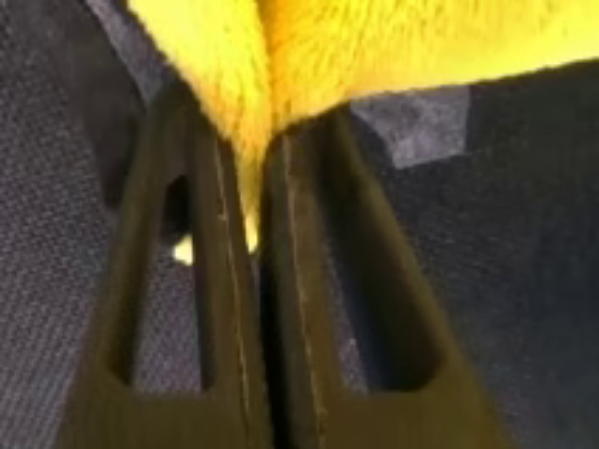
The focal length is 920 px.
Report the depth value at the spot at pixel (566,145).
The depth is 5.7 inches.
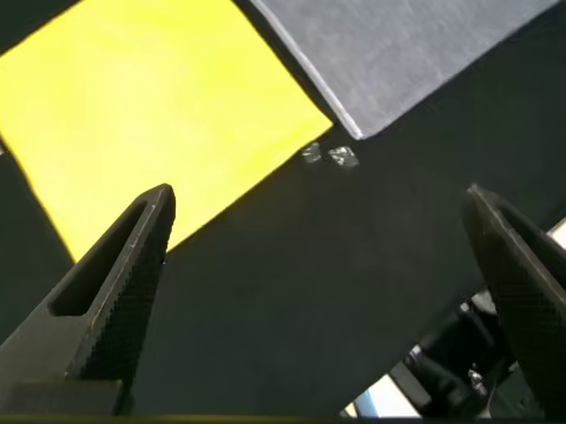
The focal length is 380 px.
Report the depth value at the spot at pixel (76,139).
The depth is 15.3 inches.
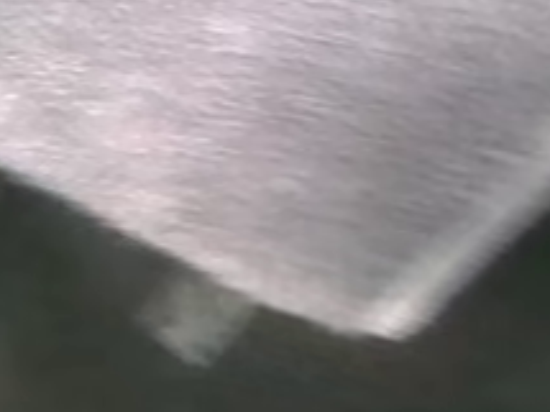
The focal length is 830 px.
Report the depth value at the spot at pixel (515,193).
The depth is 4.9 inches.
